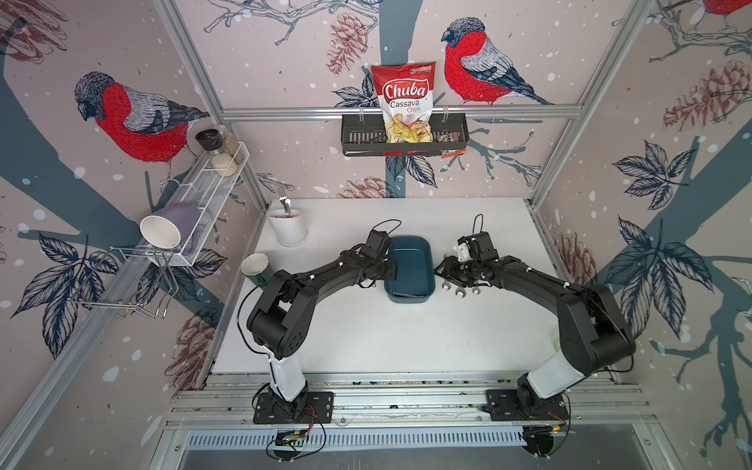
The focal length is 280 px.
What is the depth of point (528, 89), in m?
0.93
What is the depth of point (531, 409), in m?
0.68
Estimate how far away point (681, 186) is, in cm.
65.4
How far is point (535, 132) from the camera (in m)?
1.05
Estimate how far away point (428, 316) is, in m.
0.91
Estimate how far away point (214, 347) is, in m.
0.91
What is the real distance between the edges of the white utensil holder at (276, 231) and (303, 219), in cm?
12.1
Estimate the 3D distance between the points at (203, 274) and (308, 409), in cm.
51.8
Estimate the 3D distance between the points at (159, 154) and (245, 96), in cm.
31.7
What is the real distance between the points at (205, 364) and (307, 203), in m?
0.66
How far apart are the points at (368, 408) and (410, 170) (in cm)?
84.7
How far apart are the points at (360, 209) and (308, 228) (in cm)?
24.4
